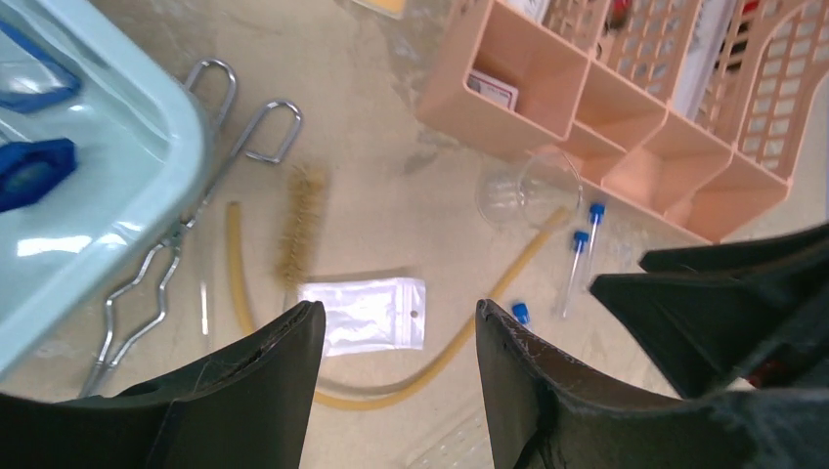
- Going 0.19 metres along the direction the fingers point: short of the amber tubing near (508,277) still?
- nope
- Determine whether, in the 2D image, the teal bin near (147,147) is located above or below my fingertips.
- In the 2D image, the teal bin near (147,147) is above the fingertips.
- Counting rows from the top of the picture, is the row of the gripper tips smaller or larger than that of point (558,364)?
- The row number is smaller for the gripper tips.
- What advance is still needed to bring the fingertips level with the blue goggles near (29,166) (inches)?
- Around 4.4 inches forward.
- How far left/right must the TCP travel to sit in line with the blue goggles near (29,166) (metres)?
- 0.218 metres left, approximately.
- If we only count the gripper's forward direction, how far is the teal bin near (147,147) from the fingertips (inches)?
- Approx. 5.6 inches.
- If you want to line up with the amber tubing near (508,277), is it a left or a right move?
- I'd say right.
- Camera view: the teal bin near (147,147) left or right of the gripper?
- Left, no doubt.
